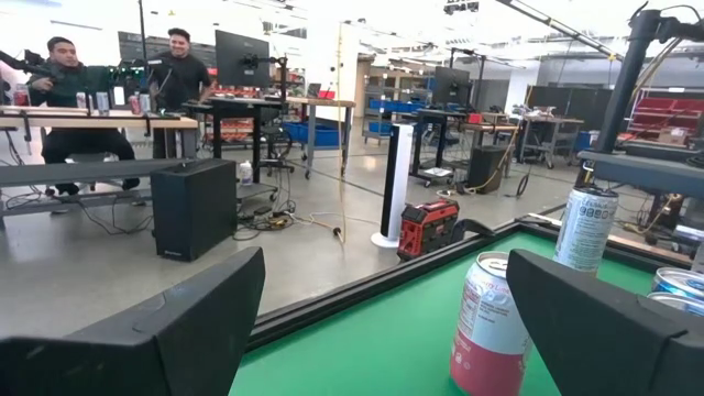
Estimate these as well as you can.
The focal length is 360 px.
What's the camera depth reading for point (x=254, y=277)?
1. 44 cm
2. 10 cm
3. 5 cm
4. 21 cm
2.
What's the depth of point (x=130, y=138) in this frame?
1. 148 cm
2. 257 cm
2.
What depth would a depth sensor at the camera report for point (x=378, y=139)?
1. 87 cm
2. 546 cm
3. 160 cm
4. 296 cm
2.
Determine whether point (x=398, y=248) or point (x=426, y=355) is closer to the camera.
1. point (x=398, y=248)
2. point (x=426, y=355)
2.
